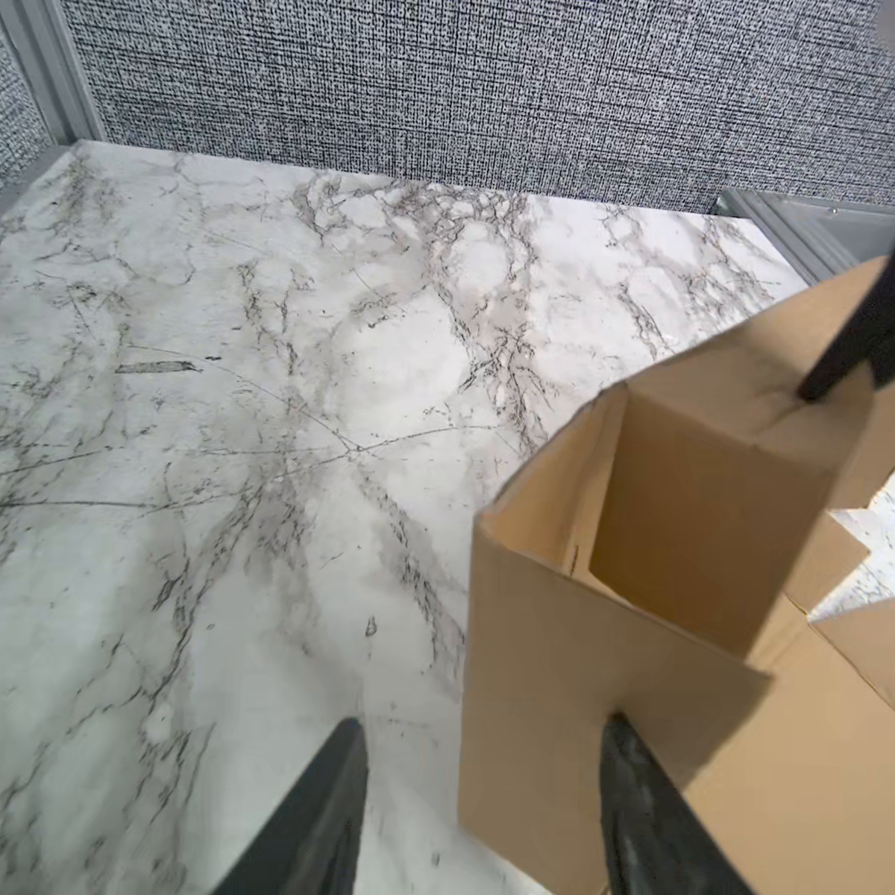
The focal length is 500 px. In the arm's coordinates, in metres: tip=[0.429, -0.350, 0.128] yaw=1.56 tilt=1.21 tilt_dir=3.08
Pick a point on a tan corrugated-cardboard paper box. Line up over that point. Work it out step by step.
Tan corrugated-cardboard paper box: pixel (864, 769)
Spot straight below the gripper: (436, 832)
Error right in the image ≈ 0.183 m
Error up in the image ≈ 0.024 m
Image right, in the arm's axes = (cos(yaw), sin(yaw)) = (cos(1.56), sin(1.56)) = (0.011, 1.000)
Image up, in the arm's axes = (-sin(yaw), cos(yaw)) = (-1.000, 0.011)
Move = error right * image right + error up * image up = 0.183 * (0.011, 1.000) + 0.024 * (-1.000, 0.011) = (-0.022, 0.183) m
Goal = tip + move = (0.429, -0.350) + (-0.022, 0.183) = (0.407, -0.167) m
Length of the move = sqrt((-0.022)^2 + 0.183^2) = 0.184 m
Lined up before the move (within 0.02 m)? 0.184 >= 0.02, so no
